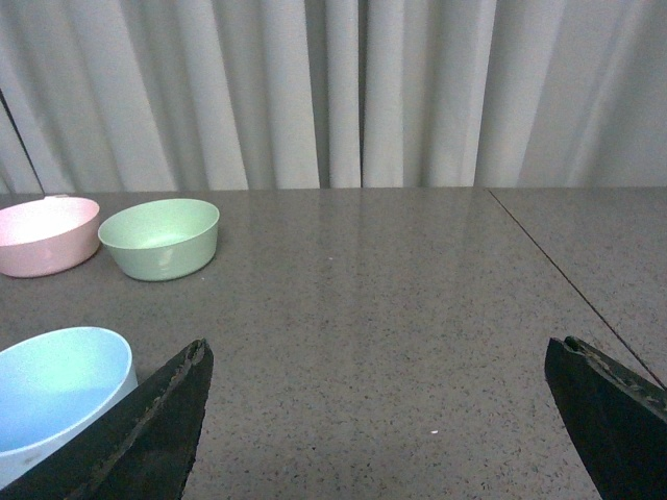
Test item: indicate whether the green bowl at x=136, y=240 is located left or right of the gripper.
Hmm, left.

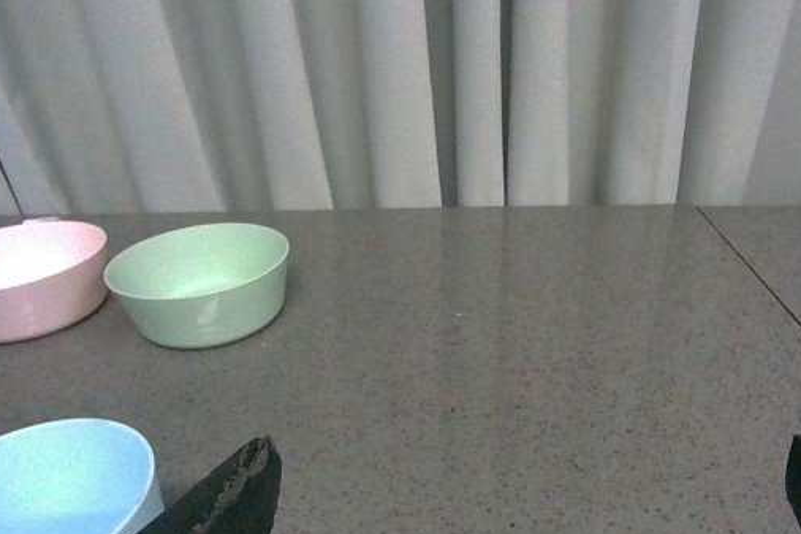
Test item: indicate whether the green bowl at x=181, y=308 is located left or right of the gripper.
Hmm, left.

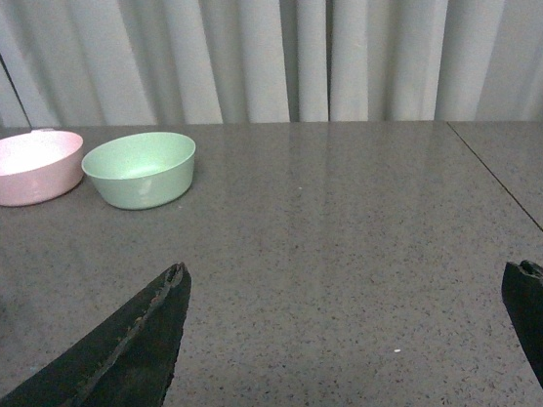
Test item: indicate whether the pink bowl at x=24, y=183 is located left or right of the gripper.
Hmm, left.

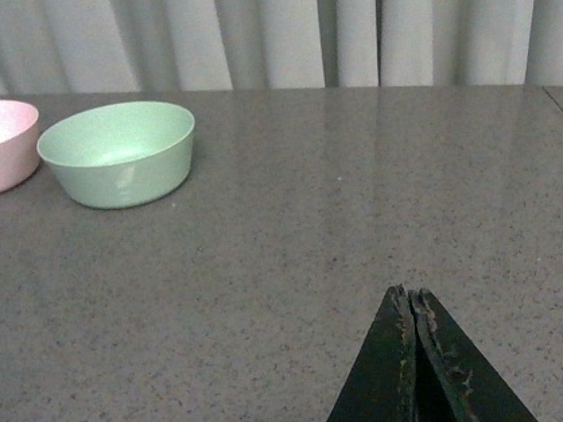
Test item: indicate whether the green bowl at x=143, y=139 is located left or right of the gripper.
Hmm, left.

